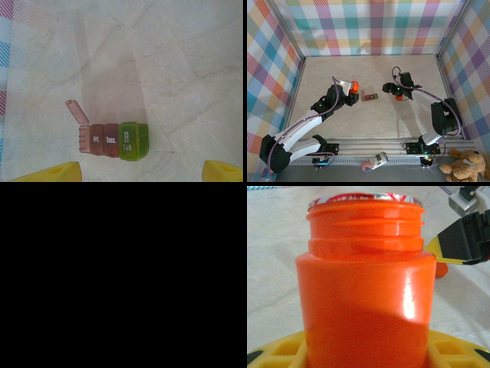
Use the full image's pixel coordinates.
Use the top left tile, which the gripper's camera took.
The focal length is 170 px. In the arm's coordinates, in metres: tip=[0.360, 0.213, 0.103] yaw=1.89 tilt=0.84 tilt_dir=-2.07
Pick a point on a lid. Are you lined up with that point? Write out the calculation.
Lid: at (76, 111)
Where the gripper would land if it went straight down: (198, 150)
Offset right in the picture ≈ -0.154 m
Offset up in the picture ≈ 0.045 m
Picture right, in the arm's axes = (cos(yaw), sin(yaw)) = (cos(1.89), sin(1.89)) = (-0.314, 0.949)
Picture up, in the arm's axes = (-sin(yaw), cos(yaw)) = (-0.949, -0.314)
Move = offset right × picture right + offset up × picture up = -0.154 × (-0.314, 0.949) + 0.045 × (-0.949, -0.314) = (0.006, -0.160) m
Goal = tip + move = (0.360, 0.213) + (0.006, -0.160) = (0.366, 0.053) m
Distance to move = √(0.006² + (-0.160)²) = 0.160 m
Lined up (within 0.02 m)? 0.160 ≥ 0.02, so no
